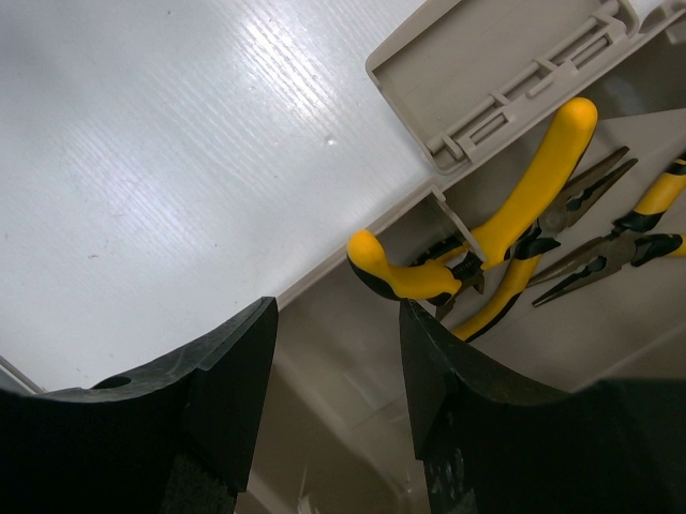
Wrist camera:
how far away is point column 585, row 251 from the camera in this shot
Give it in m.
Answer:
Approximately 0.259m.
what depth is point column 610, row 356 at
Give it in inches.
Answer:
11.1in or so.
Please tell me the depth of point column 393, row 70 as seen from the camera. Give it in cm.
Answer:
15.9cm, roughly.
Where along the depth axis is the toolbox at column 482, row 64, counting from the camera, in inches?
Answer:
Estimated at 6.3in.
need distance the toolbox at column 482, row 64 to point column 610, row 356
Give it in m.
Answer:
approx 0.225m
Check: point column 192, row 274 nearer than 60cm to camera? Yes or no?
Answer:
Yes.
